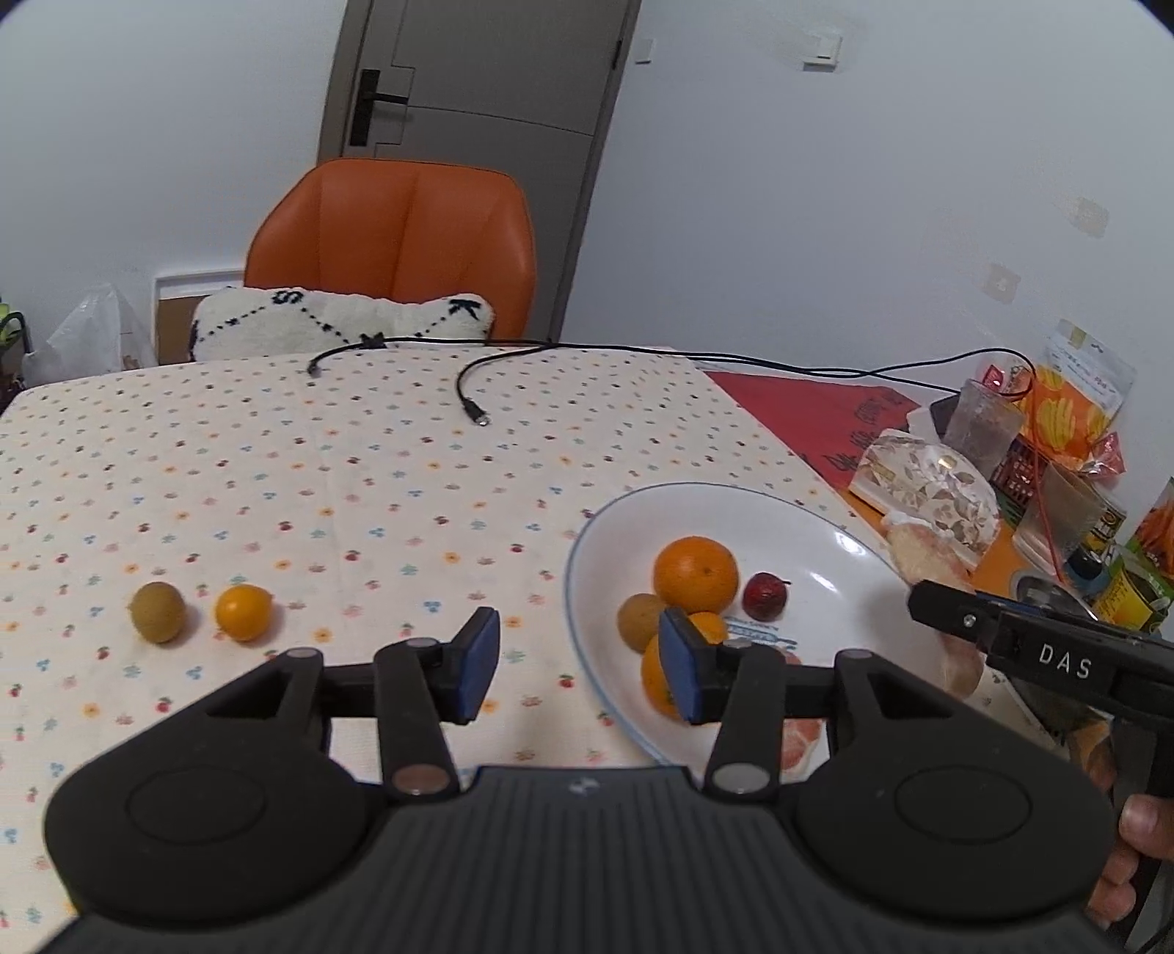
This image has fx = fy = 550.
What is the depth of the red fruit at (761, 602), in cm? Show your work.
Actual span ≈ 2.6 cm
Edges: (753, 619), (775, 575)
Span in pixels = √((775 − 753)² + (619 − 575)²) = 49 px
Depth = focal length × actual span ÷ span in pixels = 550 × 2.6 ÷ 49 = 29.2 cm
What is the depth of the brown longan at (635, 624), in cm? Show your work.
Actual span ≈ 2.5 cm
Edges: (628, 646), (647, 593)
Span in pixels = √((647 − 628)² + (646 − 593)²) = 56 px
Depth = focal length × actual span ÷ span in pixels = 550 × 2.5 ÷ 56 = 24.6 cm
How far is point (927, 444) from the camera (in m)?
0.399
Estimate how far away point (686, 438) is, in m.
0.449
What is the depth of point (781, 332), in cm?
105.6
